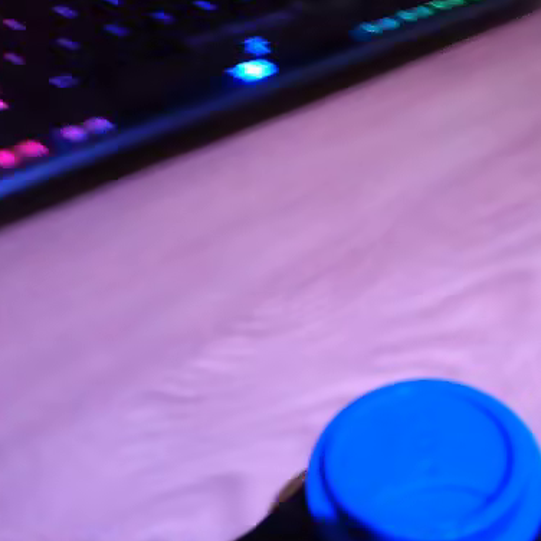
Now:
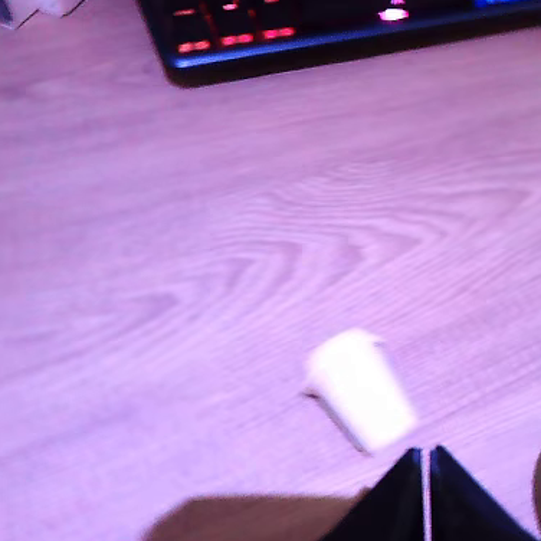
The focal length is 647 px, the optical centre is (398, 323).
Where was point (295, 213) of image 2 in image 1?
[211, 415]
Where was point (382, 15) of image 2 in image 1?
[237, 73]
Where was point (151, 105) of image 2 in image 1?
out of view
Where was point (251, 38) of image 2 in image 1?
[37, 146]
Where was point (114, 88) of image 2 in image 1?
out of view
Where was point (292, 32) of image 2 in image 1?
[105, 124]
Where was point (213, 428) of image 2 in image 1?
out of view
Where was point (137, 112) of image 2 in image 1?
out of view
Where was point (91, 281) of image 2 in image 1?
out of view
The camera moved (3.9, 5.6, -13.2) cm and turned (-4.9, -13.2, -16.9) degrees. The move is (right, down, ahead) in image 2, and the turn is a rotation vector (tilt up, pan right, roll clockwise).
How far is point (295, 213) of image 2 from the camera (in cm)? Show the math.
Match in image 1: (211, 415)
Lens distortion: small
Without the rotation = (211, 415) rotated by (4.9, 13.2, 16.9) degrees = (354, 323)
Disparity in y = 323 - 213 = 110 px
Pixels from centre = 323 - 323 = 0 px
Depth = (focal length · move down - pixels from centre · move ahead) / disparity = (647 · 5.6 - 0 · (-13.2)) / 110 = (3623.2 - 0) / 110 = 3623.2 / 110 = 32.9 cm
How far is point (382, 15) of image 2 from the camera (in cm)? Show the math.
Match in image 1: (237, 73)
Lens distortion: small
Without the rotation = (237, 73) rotated by (4.9, 13.2, 16.9) degrees = (473, -3)
Disparity in x = 473 - 382 = 91 px
Pixels from centre = 473 - 398 = 75 px
Depth = (focal length · move right - pixels from centre · move ahead) / disparity = (647 · 3.9 - 75 · (-13.2)) / 91 = (2523.3 - (-990)) / 91 = 3513.3 / 91 = 38.6 cm
